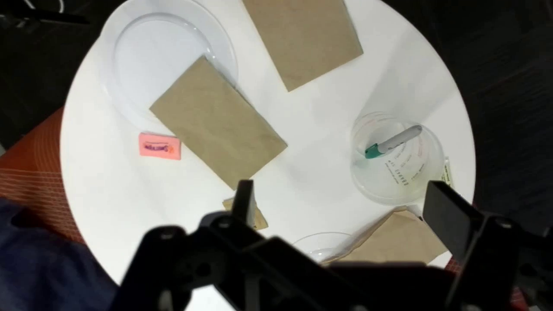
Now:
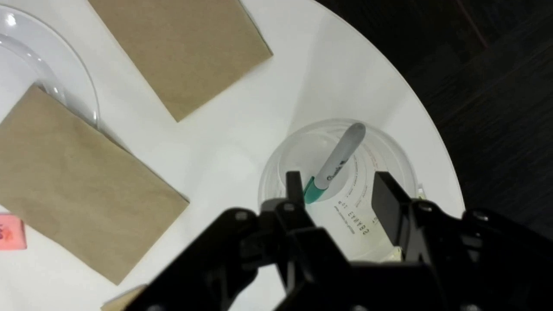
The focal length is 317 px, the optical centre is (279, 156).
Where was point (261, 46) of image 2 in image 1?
[356, 46]
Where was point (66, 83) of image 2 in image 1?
[220, 57]
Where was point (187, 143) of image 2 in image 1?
[292, 107]
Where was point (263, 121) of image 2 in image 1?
[347, 99]
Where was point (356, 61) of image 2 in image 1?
[421, 66]
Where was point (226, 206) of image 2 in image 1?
[310, 152]
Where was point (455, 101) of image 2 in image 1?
[503, 70]
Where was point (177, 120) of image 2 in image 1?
[288, 90]
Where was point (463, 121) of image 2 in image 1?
[506, 91]
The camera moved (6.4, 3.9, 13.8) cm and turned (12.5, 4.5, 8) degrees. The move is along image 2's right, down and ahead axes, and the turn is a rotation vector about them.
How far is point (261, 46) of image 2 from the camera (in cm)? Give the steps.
Same point in image 1: (356, 46)
Lens distortion: small
Corrected for the turn = (356, 46) rotated by (-12.5, -4.5, -8) degrees = (317, 113)
Parallax in y = 113 − 46 = 67 px
Pixels from centre = 113 − 156 = -43 px
Depth = (focal length × move down − pixels from centre × move ahead) / parallax = (317 × 3.9 − (-43) × 13.8) / 67 = (1236.3 − (-593.4)) / 67 = 1829.7 / 67 = 27.3 cm
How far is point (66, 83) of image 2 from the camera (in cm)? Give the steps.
Same point in image 1: (220, 57)
Lens distortion: small
Corrected for the turn = (220, 57) rotated by (-12.5, -4.5, -8) degrees = (188, 138)
Parallax in x = 188 − 66 = 122 px
Pixels from centre = 188 − 279 = -91 px
Depth = (focal length × move right − pixels from centre × move ahead) / parallax = (317 × 6.4 − (-91) × 13.8) / 122 = (2028.8 − (-1255.8)) / 122 = 3284.6 / 122 = 26.9 cm
